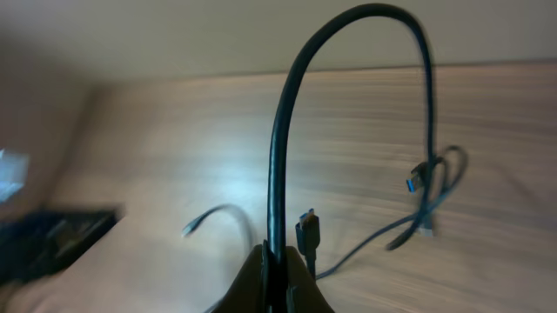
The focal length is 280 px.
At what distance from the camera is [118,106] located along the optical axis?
786 mm

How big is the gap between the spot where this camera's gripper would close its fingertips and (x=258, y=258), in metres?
0.02

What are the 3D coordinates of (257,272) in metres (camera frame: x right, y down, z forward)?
(-0.005, 0.030, 0.071)

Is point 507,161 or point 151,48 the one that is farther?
point 151,48

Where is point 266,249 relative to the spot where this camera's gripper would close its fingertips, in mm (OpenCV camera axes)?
(-2, -7, -10)

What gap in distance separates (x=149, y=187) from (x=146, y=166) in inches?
2.19

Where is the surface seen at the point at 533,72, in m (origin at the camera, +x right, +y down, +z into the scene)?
(0.373, -0.121, 0.405)

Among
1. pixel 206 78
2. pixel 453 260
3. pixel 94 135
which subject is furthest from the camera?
pixel 94 135

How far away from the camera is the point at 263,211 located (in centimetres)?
51.1

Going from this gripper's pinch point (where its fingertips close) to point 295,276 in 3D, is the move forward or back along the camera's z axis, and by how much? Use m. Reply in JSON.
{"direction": "back", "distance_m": 0.025}

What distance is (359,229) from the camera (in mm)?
436

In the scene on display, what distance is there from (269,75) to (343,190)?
0.966 feet

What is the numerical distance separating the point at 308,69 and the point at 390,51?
159 millimetres

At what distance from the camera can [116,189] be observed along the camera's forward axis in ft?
2.25

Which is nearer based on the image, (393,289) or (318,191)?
(393,289)

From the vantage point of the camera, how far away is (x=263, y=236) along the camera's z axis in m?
0.50

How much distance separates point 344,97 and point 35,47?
2.613ft

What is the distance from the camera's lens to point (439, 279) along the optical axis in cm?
37.7

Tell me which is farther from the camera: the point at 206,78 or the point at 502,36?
the point at 206,78

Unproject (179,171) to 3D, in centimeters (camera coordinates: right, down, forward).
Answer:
(-21.1, 3.5, 62.1)

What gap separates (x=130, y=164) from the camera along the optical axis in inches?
27.21

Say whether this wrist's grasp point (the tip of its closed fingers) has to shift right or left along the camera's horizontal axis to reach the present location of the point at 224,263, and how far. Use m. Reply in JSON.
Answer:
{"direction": "left", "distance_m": 0.093}

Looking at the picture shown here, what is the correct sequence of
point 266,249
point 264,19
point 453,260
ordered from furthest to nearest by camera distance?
point 264,19
point 453,260
point 266,249

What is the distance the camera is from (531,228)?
0.35 metres

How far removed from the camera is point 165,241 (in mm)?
578

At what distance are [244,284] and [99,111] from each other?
919mm

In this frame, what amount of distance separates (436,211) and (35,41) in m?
0.97
